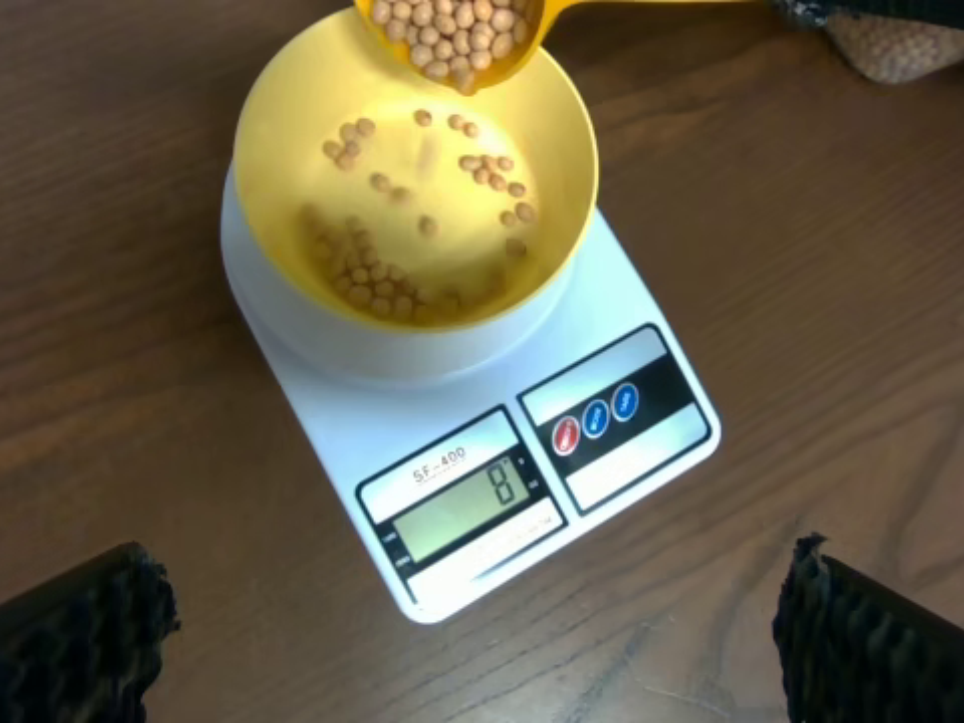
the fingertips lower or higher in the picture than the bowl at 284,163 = lower
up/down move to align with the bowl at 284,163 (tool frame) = up 3.4 centimetres
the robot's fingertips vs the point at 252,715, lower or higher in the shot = higher
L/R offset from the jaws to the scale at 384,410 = left 3.6 centimetres
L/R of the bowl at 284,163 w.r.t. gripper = left
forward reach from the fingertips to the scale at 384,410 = 14.9 centimetres
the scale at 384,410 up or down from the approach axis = down
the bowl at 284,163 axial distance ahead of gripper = 16.8 centimetres
